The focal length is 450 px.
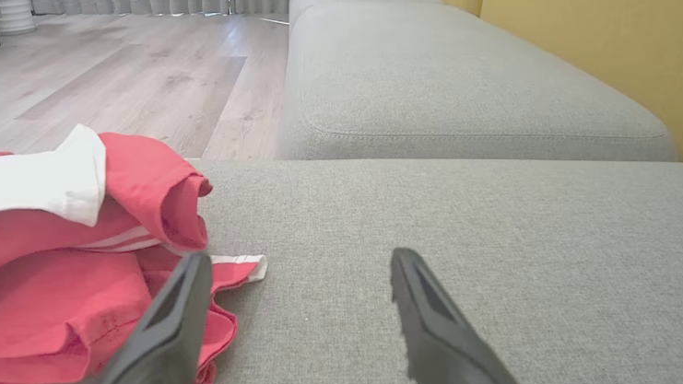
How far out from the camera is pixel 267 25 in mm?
3187

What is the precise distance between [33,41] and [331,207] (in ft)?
9.891

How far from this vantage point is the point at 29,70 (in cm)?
204.1

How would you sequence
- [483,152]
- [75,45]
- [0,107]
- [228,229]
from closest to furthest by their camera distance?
[228,229], [483,152], [0,107], [75,45]

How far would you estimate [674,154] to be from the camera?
26.94 inches

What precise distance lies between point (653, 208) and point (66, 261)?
0.410m

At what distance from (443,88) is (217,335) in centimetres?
57.6

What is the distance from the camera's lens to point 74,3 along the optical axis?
3.358 m

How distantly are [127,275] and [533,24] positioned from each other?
4.103ft

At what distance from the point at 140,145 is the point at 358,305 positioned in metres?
0.168

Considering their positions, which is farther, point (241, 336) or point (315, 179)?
point (315, 179)

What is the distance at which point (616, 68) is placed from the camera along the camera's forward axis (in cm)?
88.1

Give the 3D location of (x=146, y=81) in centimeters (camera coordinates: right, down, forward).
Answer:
(-84.5, -48.1, 191.6)

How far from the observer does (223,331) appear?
0.712 ft

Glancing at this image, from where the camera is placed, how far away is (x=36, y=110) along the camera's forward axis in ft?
5.141

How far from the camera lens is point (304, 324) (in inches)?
9.58

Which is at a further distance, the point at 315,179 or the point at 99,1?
the point at 99,1

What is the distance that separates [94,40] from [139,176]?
2890 millimetres

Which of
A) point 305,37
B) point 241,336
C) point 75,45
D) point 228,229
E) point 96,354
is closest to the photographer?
point 96,354

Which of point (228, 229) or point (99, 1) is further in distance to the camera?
point (99, 1)

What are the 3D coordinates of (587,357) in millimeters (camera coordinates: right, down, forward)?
(124, 84, 232)

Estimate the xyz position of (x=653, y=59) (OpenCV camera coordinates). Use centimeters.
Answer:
(50.8, -21.6, 78.7)

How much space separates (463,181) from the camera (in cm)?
40.8
